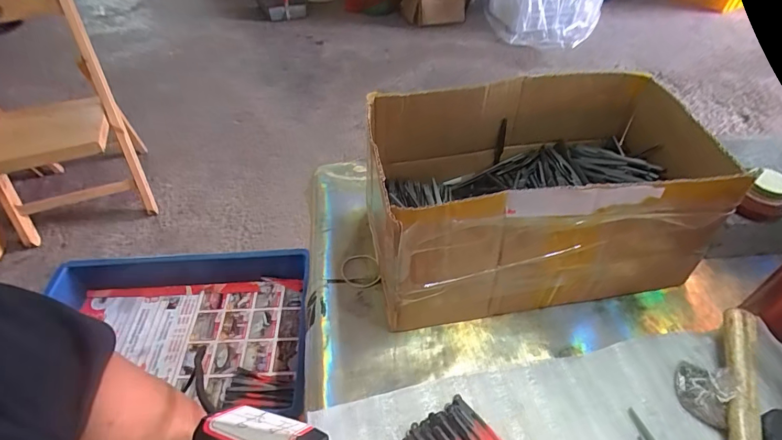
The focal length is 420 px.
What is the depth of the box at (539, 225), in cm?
43.5
